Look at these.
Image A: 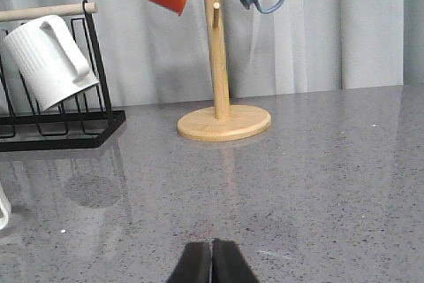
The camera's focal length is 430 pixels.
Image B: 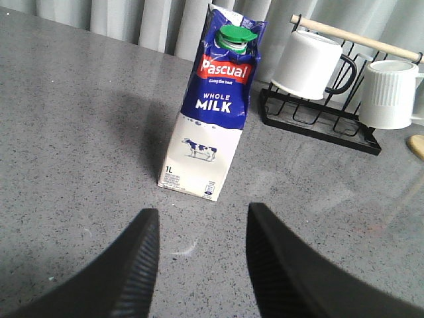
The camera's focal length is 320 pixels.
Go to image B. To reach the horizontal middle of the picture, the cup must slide left.
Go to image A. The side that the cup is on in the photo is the left.
